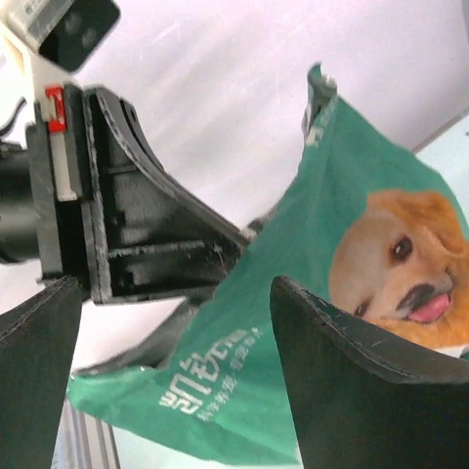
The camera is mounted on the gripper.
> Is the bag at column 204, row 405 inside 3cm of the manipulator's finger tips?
No.
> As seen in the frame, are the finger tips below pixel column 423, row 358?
No.
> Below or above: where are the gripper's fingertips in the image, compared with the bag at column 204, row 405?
Above.
